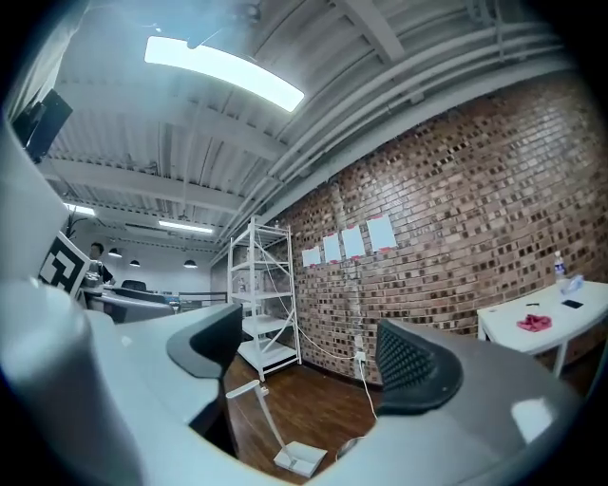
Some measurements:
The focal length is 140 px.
Of pixel (277, 303) and pixel (389, 125), is the latter farther from the camera? Yes or no?
No.
what's the real distance pixel (312, 364) to pixel (277, 303)
Roughly 1.02 meters.
Range to pixel (310, 337)?
I'd estimate 1.56 meters.
Between pixel (208, 162) and pixel (365, 242), which is further from where the shot was taken?
Pixel (208, 162) is further.
